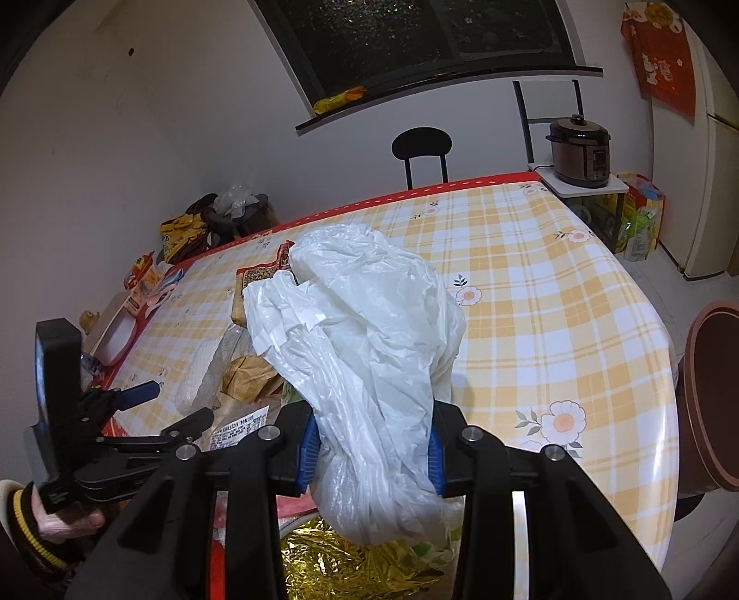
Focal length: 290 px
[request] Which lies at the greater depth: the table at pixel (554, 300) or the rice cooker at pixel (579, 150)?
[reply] the rice cooker
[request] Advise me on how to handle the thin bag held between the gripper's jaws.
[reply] Grip it gently and avoid tearing it.
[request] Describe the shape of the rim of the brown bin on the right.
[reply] Rounded, like a circle or oval.
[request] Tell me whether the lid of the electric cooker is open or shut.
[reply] The cooker's lid is shut.
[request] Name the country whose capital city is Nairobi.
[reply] Nairobi is the capital of Kenya.
